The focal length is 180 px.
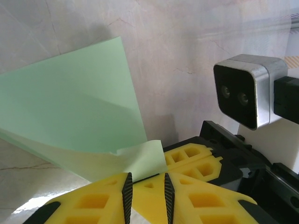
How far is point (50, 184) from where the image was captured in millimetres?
94

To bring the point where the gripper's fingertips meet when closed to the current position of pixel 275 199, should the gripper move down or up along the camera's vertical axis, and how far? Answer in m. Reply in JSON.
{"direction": "down", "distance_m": 0.022}

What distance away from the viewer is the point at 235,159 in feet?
0.40

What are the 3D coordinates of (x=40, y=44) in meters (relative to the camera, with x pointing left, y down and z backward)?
(0.047, -0.030, -0.081)

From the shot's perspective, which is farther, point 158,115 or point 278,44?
point 278,44

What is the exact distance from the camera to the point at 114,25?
0.11 m

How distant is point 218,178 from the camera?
11.0 cm

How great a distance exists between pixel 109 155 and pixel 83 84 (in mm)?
48

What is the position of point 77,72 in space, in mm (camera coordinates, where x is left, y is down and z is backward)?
(36, -21, -95)

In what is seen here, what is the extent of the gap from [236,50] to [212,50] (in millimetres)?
85

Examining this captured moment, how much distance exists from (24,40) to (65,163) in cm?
6.2

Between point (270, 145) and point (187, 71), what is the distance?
9.1cm

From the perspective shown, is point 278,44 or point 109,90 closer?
point 109,90

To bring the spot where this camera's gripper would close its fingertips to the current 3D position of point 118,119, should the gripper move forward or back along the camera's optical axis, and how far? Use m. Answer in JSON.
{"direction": "forward", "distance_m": 0.028}

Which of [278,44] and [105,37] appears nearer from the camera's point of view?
[105,37]

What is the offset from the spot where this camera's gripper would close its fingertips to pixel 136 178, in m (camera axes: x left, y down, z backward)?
(0.008, 0.009, -0.030)

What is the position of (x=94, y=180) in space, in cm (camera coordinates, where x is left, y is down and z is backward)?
(3.2, 4.2, -11.4)

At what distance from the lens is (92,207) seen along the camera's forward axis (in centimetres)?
7.1

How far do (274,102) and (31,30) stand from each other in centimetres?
13.1

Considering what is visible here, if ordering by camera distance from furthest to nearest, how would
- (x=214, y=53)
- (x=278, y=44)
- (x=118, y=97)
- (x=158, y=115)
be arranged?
(x=278, y=44), (x=214, y=53), (x=158, y=115), (x=118, y=97)

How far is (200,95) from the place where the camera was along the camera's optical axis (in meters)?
0.20

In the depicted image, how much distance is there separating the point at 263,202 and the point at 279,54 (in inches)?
23.29

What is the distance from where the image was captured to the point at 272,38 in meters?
0.45

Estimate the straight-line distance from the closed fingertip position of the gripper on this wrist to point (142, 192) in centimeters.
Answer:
2.7

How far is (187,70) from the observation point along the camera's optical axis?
0.572 ft

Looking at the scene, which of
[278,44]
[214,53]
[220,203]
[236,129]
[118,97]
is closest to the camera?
[220,203]

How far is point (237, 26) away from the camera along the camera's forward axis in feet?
0.84
